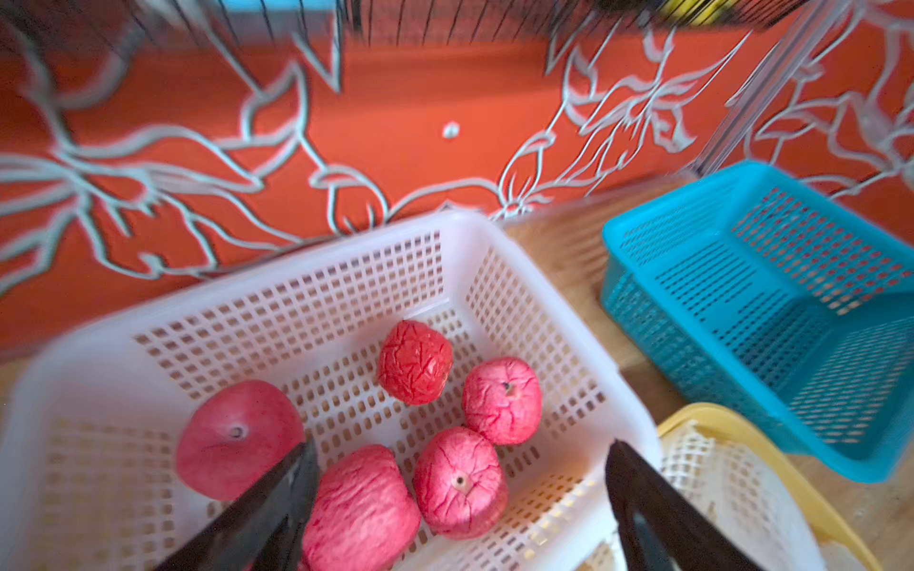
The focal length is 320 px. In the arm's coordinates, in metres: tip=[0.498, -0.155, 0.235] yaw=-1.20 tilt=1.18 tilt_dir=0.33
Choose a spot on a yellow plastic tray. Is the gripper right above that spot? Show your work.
Yellow plastic tray: at (719, 423)
Going straight down, the gripper lands at: (440, 518)
Error right in the picture ≈ 0.237 m
Error up in the picture ≈ 0.065 m
Picture right, in the arm's axes = (cos(yaw), sin(yaw)) = (cos(-1.20), sin(-1.20)) = (0.362, -0.932)
Picture up, in the arm's axes = (-sin(yaw), cos(yaw)) = (0.932, 0.362)
Move = error right * picture right + error up * picture up = 0.237 * (0.362, -0.932) + 0.065 * (0.932, 0.362) = (0.146, -0.197) m
Target = tip + move = (0.498, -0.155) + (0.146, -0.197) = (0.644, -0.352) m
Length of the move = sqrt(0.146^2 + (-0.197)^2) = 0.245 m
Lined up (within 0.02 m)? 0.245 >= 0.02, so no
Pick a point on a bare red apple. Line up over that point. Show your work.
Bare red apple: at (245, 429)
Going straight down, the gripper lands at: (440, 518)
Error right in the picture ≈ -0.138 m
Error up in the picture ≈ 0.045 m
Picture right, in the arm's axes = (cos(yaw), sin(yaw)) = (cos(-1.20), sin(-1.20)) = (0.362, -0.932)
Picture up, in the arm's axes = (-sin(yaw), cos(yaw)) = (0.932, 0.362)
Move = error right * picture right + error up * picture up = -0.138 * (0.362, -0.932) + 0.045 * (0.932, 0.362) = (-0.008, 0.145) m
Target = tip + move = (0.498, -0.155) + (-0.008, 0.145) = (0.490, -0.010) m
Length of the move = sqrt((-0.008)^2 + 0.145^2) = 0.145 m
Lined up before moving (within 0.02 m)? 0.145 >= 0.02, so no
